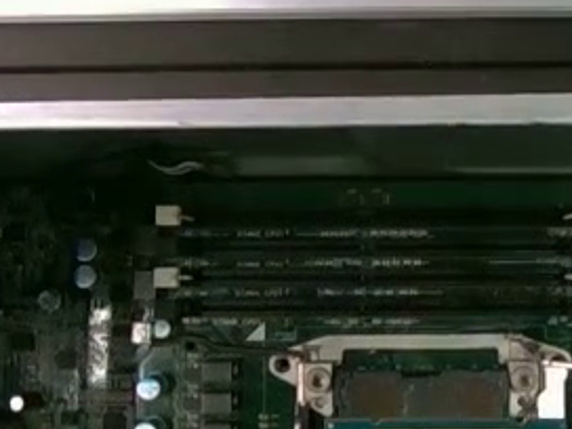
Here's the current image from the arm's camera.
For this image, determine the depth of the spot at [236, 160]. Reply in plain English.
I'd say 0.285 m.
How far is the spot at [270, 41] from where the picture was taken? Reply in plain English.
Somewhere near 0.143 m.
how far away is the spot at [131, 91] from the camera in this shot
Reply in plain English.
The camera is 0.146 m from the spot at [131, 91].
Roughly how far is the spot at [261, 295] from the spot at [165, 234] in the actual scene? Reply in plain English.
Estimated: 0.038 m.
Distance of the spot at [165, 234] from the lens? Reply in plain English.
0.285 m.
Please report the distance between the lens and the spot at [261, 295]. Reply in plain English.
0.290 m from the camera.
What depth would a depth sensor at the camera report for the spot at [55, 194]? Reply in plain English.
Approximately 0.305 m.
